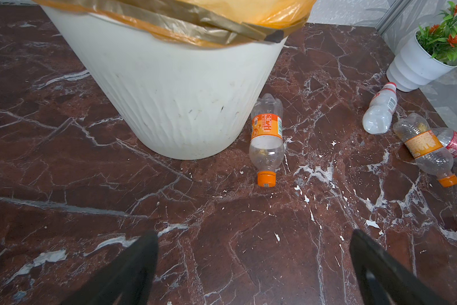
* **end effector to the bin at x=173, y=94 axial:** 106 mm
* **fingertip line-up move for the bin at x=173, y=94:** left by 72 mm, then up by 37 mm
